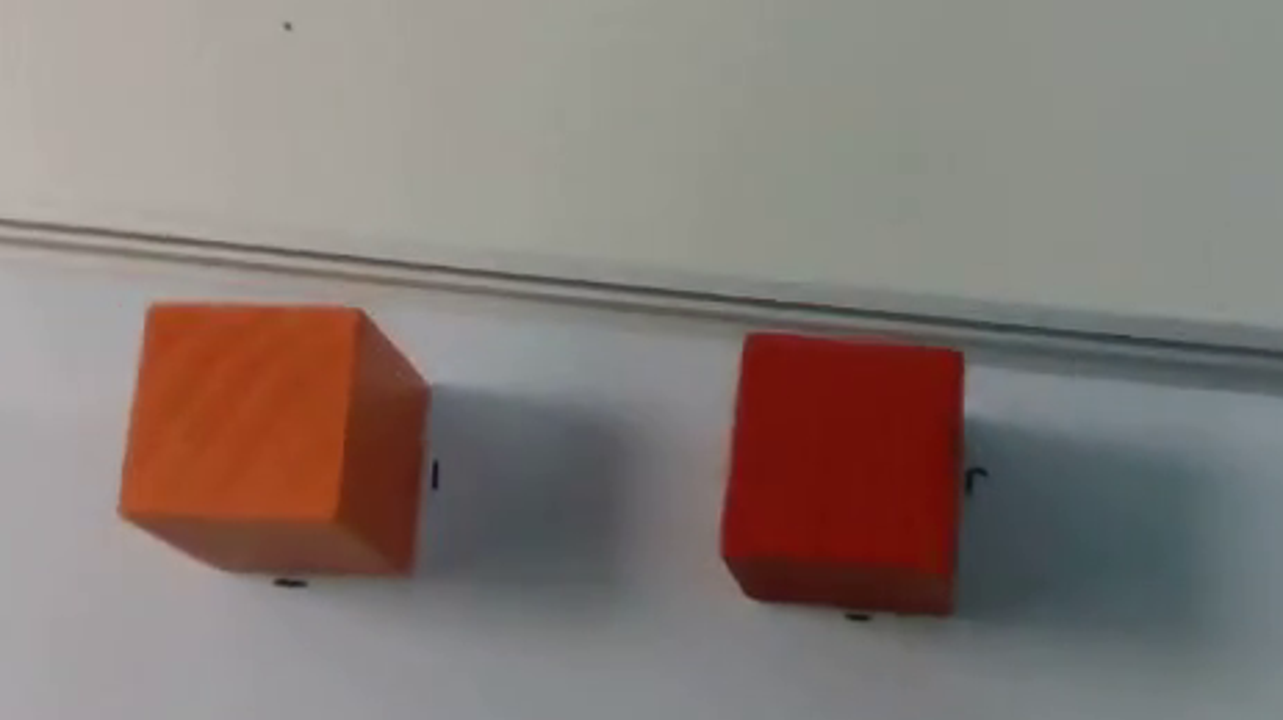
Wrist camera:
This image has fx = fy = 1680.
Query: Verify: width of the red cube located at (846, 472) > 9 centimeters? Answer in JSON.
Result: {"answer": false}
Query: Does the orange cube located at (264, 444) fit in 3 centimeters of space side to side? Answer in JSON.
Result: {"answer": false}
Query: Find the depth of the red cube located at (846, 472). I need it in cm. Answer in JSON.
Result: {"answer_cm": 34.8}
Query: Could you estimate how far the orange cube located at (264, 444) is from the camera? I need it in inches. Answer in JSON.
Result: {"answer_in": 14.3}
